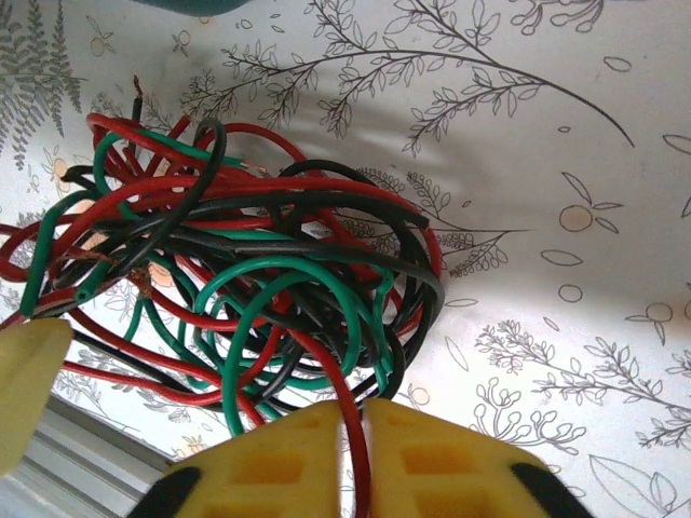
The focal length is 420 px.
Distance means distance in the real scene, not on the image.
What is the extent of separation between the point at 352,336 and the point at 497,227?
58mm

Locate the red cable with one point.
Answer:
(358, 444)

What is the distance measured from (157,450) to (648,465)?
0.748 ft

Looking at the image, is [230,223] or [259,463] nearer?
[259,463]

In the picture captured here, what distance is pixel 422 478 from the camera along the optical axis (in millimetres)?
61

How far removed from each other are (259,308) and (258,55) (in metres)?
0.101

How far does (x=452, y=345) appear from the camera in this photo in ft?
0.479

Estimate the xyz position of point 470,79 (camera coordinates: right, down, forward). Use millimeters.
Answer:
(36, -54, 126)

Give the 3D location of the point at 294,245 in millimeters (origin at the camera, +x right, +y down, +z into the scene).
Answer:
(-13, -3, 101)

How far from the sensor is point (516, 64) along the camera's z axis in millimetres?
120

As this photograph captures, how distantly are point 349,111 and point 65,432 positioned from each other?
276 mm

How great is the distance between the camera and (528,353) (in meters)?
0.135

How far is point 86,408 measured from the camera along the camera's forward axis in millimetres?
252

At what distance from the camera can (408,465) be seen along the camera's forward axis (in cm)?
7.0

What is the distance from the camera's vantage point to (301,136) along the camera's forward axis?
15.3 centimetres

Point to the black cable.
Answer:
(325,251)

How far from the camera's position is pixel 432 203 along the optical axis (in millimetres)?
139

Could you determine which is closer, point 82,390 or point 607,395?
point 607,395

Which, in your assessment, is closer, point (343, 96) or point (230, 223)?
point (230, 223)
